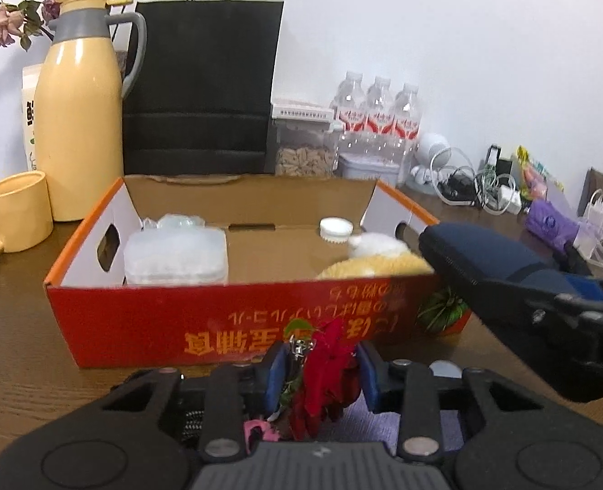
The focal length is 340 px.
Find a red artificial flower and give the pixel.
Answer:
(327,370)

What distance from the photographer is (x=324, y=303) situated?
215 millimetres

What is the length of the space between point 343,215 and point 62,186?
1.266ft

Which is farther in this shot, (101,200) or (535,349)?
(101,200)

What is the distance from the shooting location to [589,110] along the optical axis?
0.727 meters

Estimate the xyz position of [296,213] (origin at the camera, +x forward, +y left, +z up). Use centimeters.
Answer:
(43.1, 0.6, 4.0)

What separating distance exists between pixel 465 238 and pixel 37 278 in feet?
1.262

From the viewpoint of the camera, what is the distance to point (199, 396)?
88 millimetres

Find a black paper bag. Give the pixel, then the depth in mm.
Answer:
[202,84], 489 mm

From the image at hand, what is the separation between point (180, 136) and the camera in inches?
20.40

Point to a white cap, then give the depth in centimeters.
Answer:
[334, 228], 41.1 centimeters

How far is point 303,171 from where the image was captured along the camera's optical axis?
568 mm

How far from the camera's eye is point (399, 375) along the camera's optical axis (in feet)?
0.321

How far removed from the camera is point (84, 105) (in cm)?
34.3

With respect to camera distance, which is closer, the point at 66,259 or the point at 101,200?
the point at 66,259

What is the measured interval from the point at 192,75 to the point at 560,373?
576mm

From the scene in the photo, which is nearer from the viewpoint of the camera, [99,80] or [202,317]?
[202,317]

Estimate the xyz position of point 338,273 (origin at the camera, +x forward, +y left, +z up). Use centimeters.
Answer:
(25.3, -2.8, -2.1)

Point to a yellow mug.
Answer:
[11,220]

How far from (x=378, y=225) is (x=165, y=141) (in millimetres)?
369

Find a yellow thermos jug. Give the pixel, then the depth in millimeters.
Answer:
[80, 112], 343 millimeters

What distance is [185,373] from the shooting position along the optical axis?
0.209 metres

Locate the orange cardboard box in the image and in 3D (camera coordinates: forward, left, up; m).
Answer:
[234,320], at (0.203, 0.042, -0.046)
